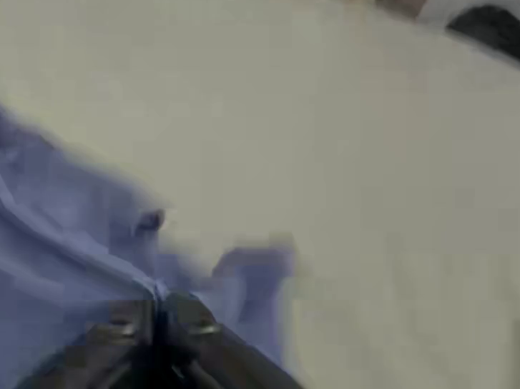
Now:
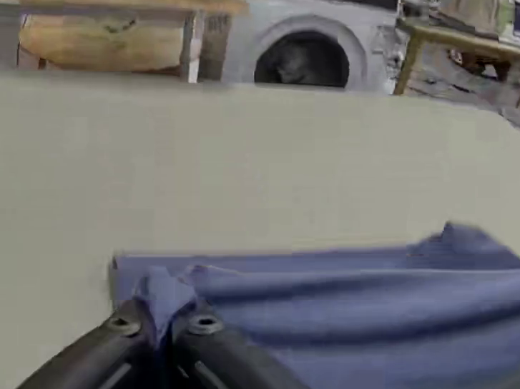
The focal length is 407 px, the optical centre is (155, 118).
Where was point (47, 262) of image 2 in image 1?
[319, 116]
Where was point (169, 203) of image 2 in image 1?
[416, 102]
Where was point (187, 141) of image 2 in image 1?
[417, 59]
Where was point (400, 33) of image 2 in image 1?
out of view
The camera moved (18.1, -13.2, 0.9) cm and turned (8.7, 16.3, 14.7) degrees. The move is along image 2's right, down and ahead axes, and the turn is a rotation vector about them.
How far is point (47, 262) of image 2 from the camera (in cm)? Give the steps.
Match in image 1: (319, 116)
Lens distortion: too large to triangulate
Depth ≈ 43.9 cm
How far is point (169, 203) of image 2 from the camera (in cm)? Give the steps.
Match in image 1: (416, 102)
Lens distortion: too large to triangulate
Depth ≈ 56.0 cm
